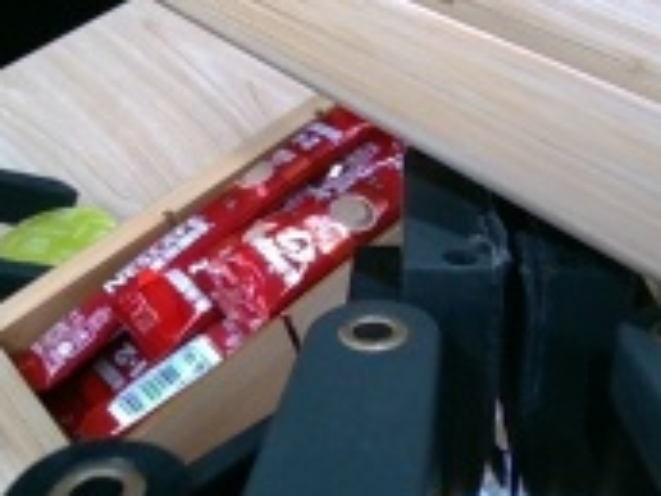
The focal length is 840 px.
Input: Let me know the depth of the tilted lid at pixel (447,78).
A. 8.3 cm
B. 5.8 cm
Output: A
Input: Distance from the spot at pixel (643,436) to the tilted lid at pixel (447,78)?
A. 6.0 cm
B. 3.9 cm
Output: B
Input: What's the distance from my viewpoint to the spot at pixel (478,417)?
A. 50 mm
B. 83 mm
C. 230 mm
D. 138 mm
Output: B
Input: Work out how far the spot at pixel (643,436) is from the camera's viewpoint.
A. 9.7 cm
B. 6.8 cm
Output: B
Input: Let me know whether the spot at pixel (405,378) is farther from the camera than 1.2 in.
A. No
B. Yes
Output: B
